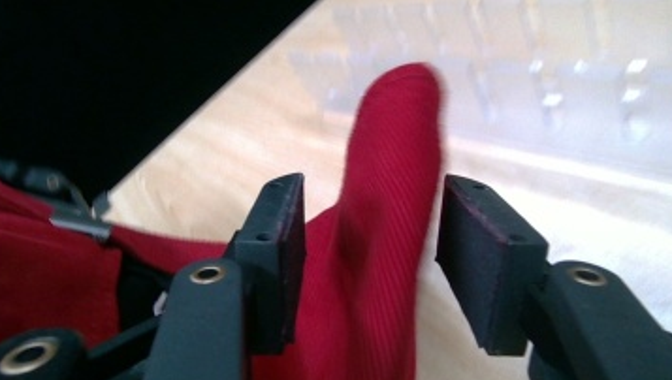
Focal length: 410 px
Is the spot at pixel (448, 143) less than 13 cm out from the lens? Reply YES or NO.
NO
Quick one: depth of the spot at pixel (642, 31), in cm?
~23.0 cm
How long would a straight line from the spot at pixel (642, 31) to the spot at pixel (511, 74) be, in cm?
~8.5 cm
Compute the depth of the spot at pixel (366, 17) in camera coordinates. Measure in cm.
~37.7 cm
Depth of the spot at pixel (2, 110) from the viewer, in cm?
~64.9 cm
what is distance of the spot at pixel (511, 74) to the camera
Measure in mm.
~221 mm
